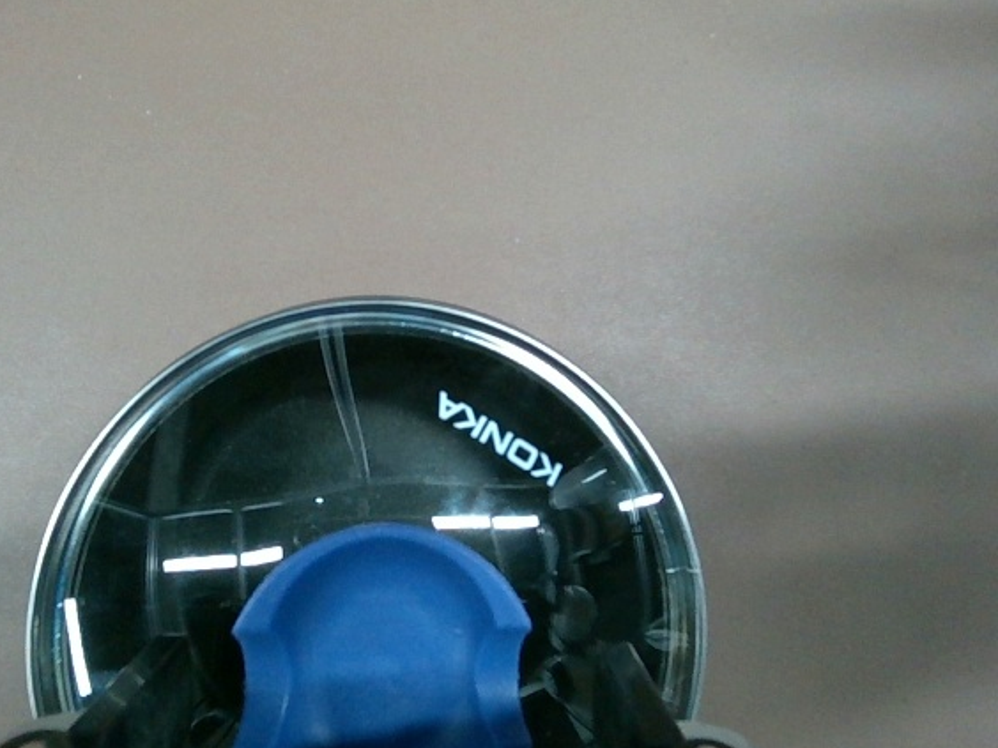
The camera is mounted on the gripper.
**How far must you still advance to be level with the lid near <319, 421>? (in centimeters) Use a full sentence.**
Along the gripper's pointing direction, the lid near <319, 421> lies ahead of the fingertips by 3.6cm.

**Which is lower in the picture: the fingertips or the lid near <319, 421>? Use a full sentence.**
The fingertips are lower in the picture.

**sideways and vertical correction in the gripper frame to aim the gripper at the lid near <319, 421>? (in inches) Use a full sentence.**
In gripper coordinates, pointing the fingers straight at the lid near <319, 421> calls for a shift of 0.9in to the left and 2.3in up.

